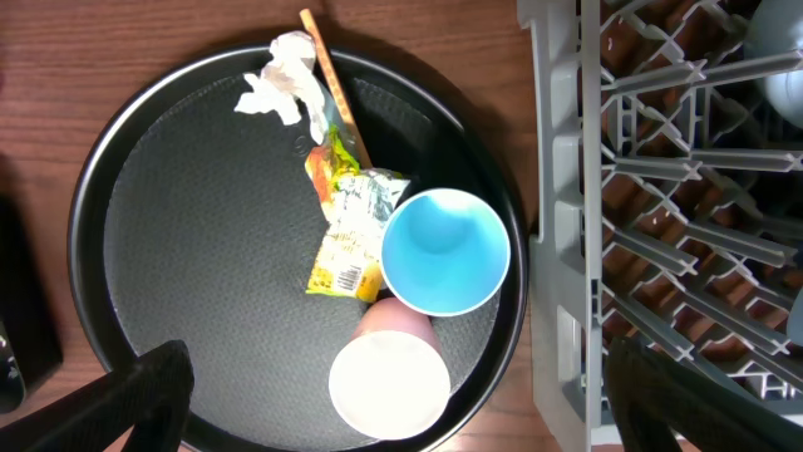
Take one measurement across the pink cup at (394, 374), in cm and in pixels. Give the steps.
True span ≈ 7.4 cm
Edge pixels: (349, 344), (445, 409)
Span in pixels = √((445 − 349)² + (409 − 344)²) = 116 px
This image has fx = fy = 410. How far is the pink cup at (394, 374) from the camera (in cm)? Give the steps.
Distance = focal length × true span ÷ span in pixels = 410 × 7.4 ÷ 116 = 26.2 cm
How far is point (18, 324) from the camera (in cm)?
32.4
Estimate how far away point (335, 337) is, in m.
0.34
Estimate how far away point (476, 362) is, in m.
0.34
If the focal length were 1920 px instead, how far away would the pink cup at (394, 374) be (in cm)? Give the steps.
Distance = focal length × true span ÷ span in pixels = 1920 × 7.4 ÷ 116 = 122.5 cm
